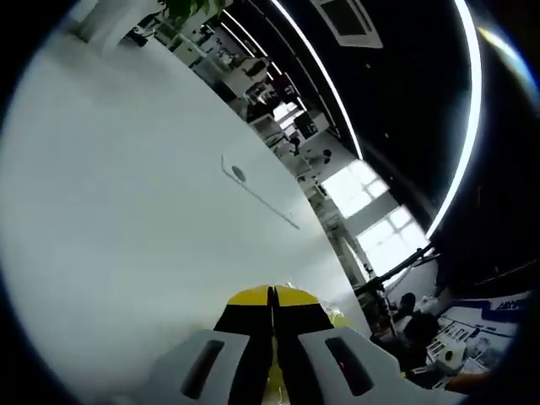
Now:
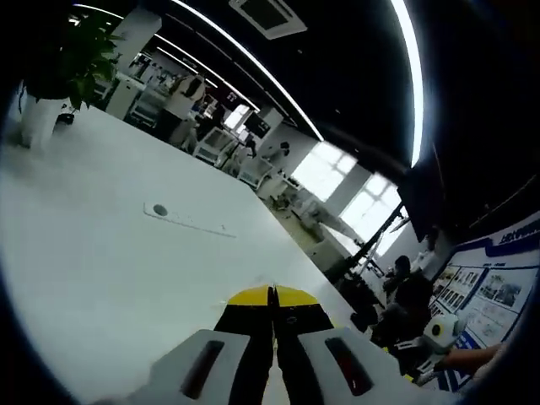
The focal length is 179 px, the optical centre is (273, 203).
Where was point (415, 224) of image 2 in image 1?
[440, 267]
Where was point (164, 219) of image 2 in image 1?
[241, 185]
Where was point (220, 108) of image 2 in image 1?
[275, 97]
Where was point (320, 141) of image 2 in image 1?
[358, 159]
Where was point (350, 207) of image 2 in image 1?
[369, 231]
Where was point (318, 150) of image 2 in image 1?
[354, 167]
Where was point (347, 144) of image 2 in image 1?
[384, 170]
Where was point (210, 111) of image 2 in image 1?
[265, 98]
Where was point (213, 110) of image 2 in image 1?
[267, 97]
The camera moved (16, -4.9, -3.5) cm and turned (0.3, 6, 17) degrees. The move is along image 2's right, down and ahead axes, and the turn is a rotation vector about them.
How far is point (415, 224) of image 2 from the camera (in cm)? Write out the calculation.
In image 1: (440, 267)
Lens distortion: too large to triangulate
Depth by eye ≈ 78.6 cm
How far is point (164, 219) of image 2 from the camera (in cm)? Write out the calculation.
In image 1: (241, 185)
Lens distortion: too large to triangulate
Depth by eye ≈ 37.7 cm
